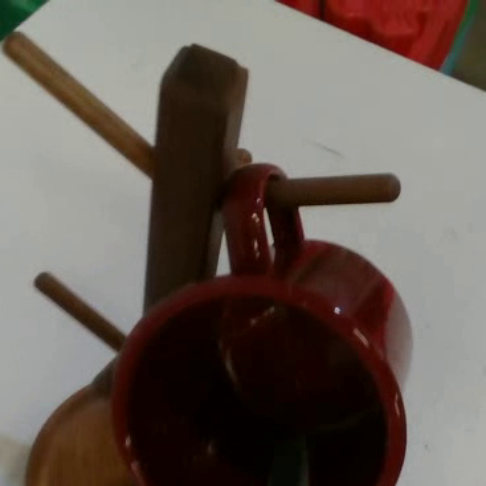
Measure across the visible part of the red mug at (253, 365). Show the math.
True span ≈ 9.3 cm
Edges: (159, 305), (402, 461)
Span in pixels = √((402 - 159)² + (461 - 305)²) = 289 px
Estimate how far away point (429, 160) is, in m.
0.72
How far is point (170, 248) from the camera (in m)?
0.29
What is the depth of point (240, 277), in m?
0.25
